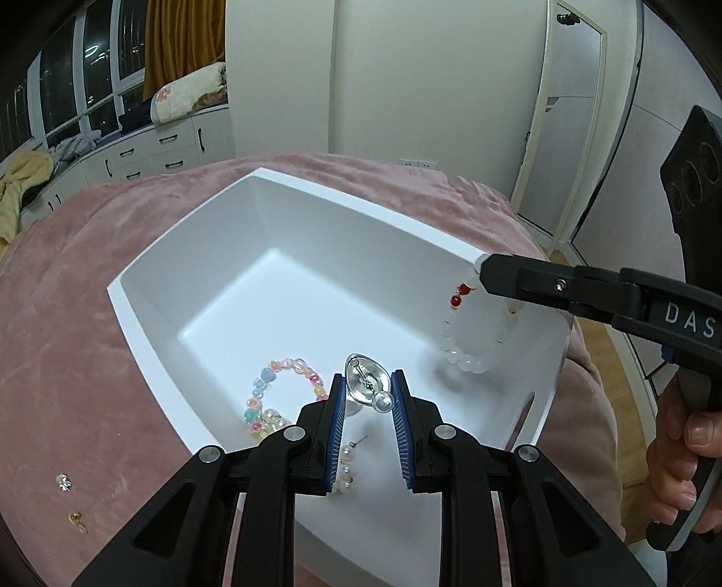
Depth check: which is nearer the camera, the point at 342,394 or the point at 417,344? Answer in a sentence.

Between the point at 342,394 and the point at 417,344, the one closer to the camera is the point at 342,394.

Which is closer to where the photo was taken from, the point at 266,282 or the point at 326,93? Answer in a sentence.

Of the point at 266,282 and the point at 326,93, the lower depth value goes to the point at 266,282.

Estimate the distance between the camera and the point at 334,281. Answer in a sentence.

In this image, the depth of the point at 334,281 is roughly 26.7 centimeters.

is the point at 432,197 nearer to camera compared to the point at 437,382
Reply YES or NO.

NO

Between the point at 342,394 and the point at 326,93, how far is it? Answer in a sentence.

A straight line from the point at 326,93 to the point at 342,394 would be 100.6 centimeters long.

